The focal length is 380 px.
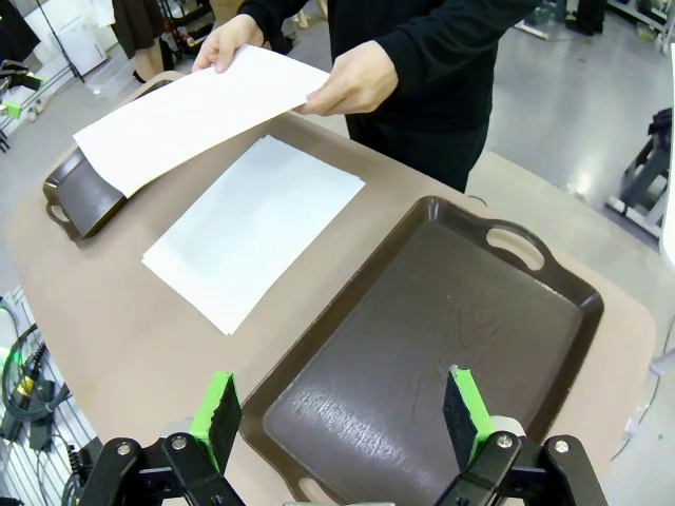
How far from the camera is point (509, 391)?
38.7 centimetres

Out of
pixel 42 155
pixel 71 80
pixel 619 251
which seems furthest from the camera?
pixel 71 80

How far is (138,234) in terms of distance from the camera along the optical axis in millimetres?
566

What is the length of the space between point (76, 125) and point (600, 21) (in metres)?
4.248

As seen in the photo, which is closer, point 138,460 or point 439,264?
point 138,460

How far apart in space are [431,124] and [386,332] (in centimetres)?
40.4

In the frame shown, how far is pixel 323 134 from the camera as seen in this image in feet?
2.064

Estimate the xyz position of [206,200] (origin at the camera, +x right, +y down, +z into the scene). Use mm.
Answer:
(-219, -102, 582)

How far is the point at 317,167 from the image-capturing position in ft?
1.934

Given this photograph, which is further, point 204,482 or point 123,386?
point 123,386

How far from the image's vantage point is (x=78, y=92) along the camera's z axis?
264.8cm

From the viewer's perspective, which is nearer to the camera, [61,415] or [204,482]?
[204,482]

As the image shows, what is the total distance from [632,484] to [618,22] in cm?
380.0

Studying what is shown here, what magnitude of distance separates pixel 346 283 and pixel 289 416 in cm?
16.8

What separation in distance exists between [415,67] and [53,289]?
0.670 m

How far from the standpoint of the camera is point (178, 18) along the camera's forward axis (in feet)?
6.565

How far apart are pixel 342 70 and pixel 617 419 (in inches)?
20.67

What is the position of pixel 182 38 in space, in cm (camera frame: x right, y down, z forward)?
(-114.7, -162.3, 224.5)

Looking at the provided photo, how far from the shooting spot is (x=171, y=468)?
0.081 meters

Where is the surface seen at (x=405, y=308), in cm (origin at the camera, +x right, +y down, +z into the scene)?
(7.6, 5.3, 45.2)

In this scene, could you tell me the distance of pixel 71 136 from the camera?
7.444 feet

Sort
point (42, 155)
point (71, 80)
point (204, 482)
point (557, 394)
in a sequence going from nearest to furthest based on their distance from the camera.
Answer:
point (204, 482) → point (557, 394) → point (42, 155) → point (71, 80)

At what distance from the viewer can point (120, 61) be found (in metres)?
2.672
